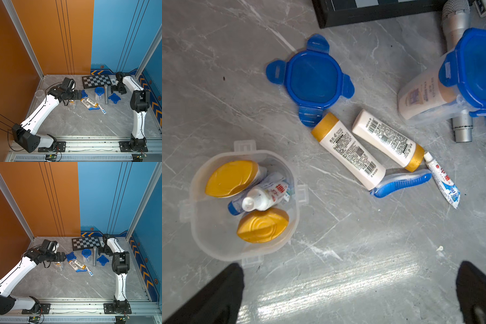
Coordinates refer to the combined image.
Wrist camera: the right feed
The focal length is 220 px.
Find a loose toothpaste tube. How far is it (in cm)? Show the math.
Position in the image: (444, 181)
Edge pixels: (425, 155), (458, 203)
Size in the image = √((458 − 425)² + (203 − 155)²) = 58 px
True size ≈ 10.0 cm
Depth = focal length × true size ÷ size in the image = 220 × 10.0 ÷ 58 = 37.9 cm
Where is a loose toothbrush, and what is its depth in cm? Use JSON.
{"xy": [401, 183], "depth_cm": 34.3}
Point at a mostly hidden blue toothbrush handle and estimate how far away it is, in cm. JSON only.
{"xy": [233, 208], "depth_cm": 19.1}
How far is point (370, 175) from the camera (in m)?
0.315
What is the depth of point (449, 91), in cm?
25.5
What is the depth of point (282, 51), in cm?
32.1
